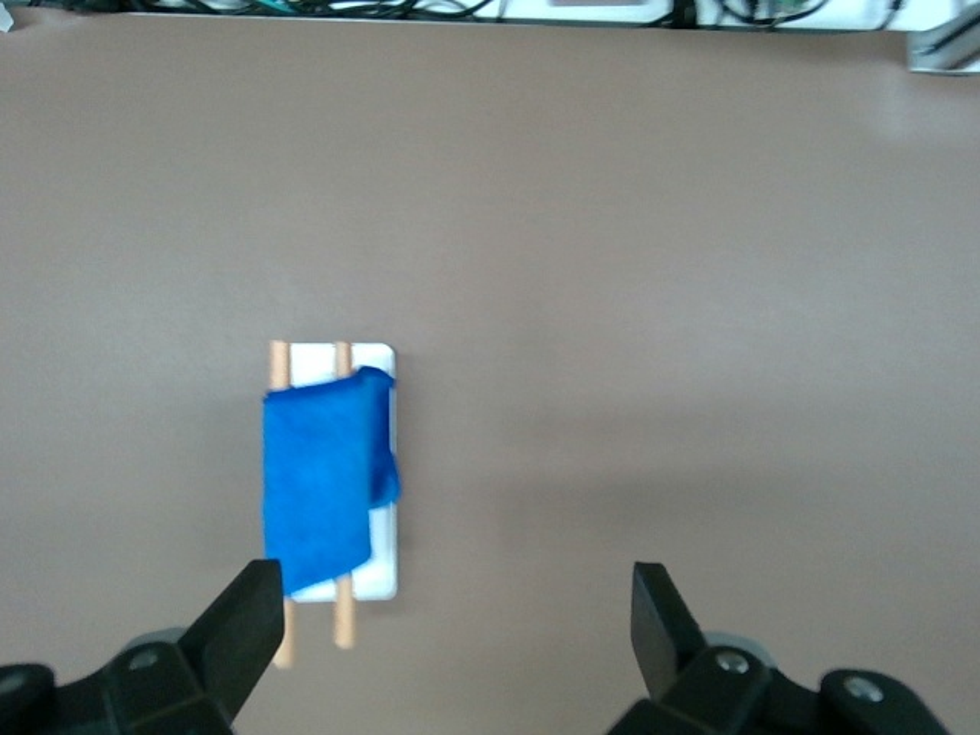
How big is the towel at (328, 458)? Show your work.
True size ≈ 14.6 cm
Edges: (324, 384), (336, 578)
Apparent size = √((336 - 324)² + (578 - 384)²) = 194 px
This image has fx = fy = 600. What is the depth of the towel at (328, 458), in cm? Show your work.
Depth = focal length × true size / apparent size = 600 × 14.6 / 194 = 45.2 cm
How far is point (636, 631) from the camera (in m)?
0.148
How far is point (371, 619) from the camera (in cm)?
56.4
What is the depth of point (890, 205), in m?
0.609
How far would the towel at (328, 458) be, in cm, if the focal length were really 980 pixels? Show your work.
Depth = focal length × true size / apparent size = 980 × 14.6 / 194 = 73.8 cm
